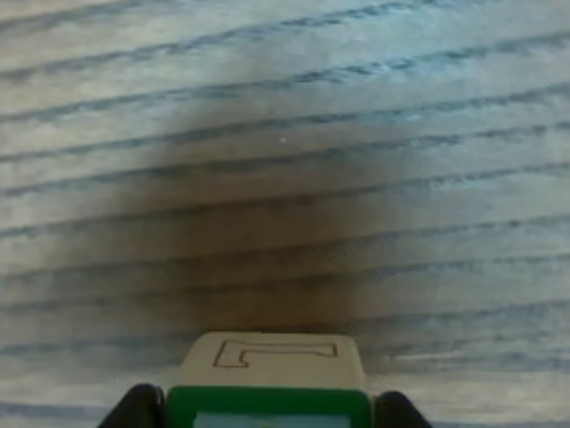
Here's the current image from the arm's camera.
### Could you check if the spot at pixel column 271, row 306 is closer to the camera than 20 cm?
Yes

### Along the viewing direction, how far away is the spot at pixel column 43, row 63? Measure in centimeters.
12.2 cm.

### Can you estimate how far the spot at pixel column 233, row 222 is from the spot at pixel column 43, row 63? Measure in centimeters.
Best guess: 4.7 cm.

